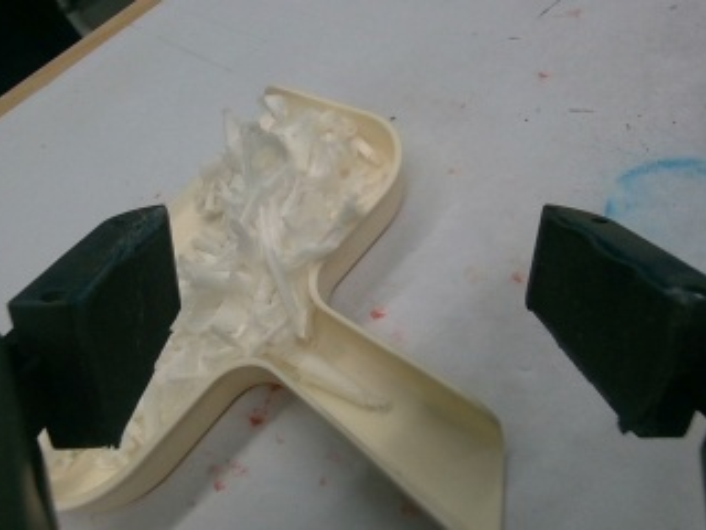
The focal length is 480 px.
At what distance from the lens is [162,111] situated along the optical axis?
27.4 cm

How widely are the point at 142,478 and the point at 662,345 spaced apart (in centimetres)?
13.9

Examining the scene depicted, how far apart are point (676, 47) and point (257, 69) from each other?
19.8cm

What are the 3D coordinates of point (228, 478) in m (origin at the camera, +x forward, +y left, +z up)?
(0.139, 0.037, -0.063)

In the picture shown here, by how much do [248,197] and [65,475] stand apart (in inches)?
4.39

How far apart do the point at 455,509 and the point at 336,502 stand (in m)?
0.031

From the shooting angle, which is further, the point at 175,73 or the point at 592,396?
the point at 175,73

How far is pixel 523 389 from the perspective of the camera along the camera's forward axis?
0.435 feet

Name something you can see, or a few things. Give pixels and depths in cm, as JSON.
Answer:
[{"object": "cream dustpan", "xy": [325, 332], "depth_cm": 15.4}]

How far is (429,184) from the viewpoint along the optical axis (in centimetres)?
18.5

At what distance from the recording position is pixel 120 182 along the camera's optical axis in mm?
244

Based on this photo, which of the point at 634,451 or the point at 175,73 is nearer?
the point at 634,451

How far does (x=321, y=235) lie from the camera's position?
0.157 metres

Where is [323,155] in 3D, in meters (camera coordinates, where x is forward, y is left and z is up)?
(0.175, 0.011, 0.040)

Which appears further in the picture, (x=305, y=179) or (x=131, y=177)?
(x=131, y=177)

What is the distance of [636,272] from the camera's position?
0.252 feet

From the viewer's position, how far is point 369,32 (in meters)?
0.259

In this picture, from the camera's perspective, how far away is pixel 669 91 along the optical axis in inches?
7.04
